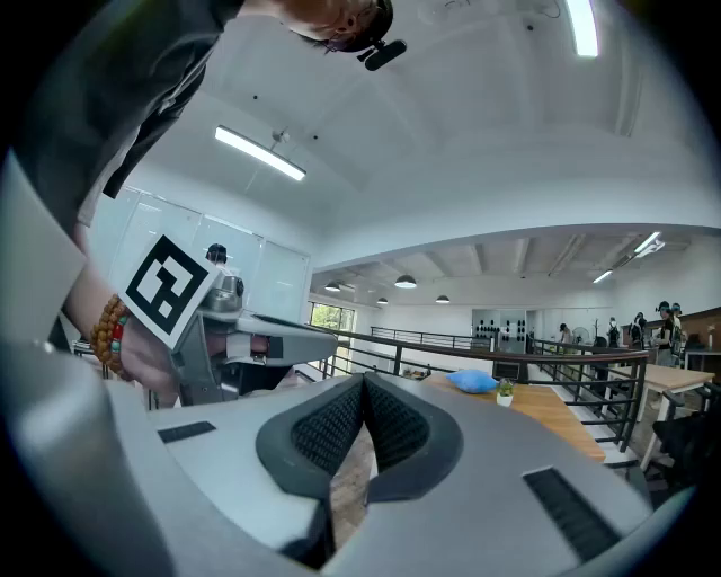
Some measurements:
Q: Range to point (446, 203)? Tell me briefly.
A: Somewhere near 6.2 feet.
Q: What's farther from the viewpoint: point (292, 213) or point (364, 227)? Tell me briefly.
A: Point (292, 213) is more distant.
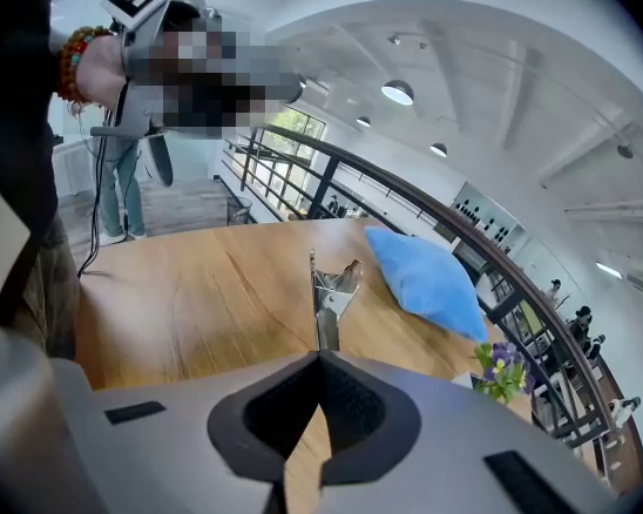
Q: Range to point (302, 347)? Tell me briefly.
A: Somewhere near 0.8 feet.
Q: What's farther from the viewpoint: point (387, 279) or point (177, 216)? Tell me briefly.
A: Point (177, 216) is more distant.
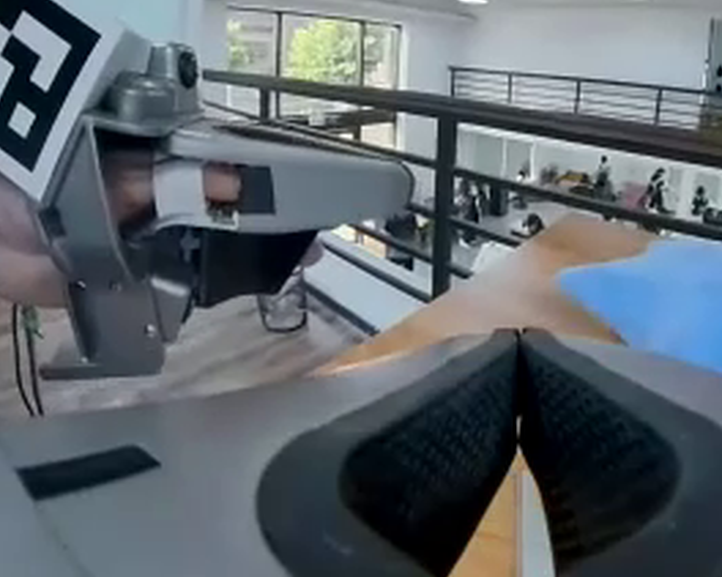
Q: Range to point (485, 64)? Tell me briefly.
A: Somewhere near 20.9 feet.
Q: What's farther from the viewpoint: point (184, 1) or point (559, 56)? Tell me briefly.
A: Point (559, 56) is more distant.
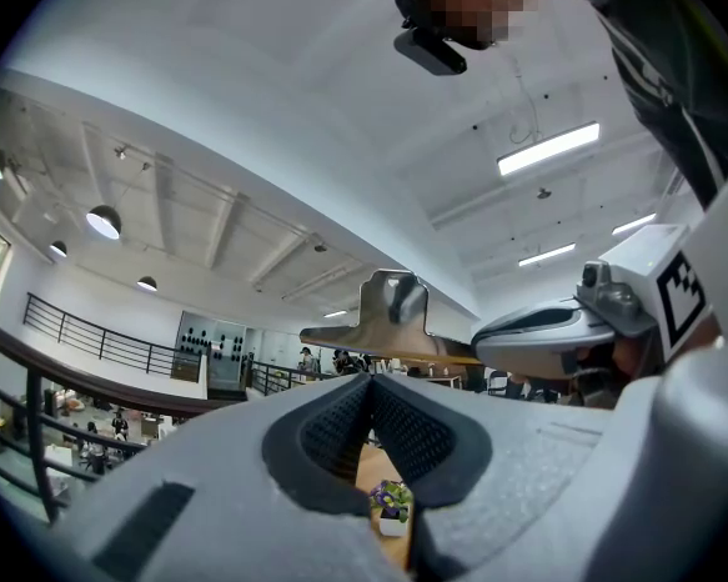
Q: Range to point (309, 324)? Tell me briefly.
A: Somewhere near 21.5 feet.
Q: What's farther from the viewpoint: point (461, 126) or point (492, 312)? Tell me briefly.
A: Point (492, 312) is more distant.
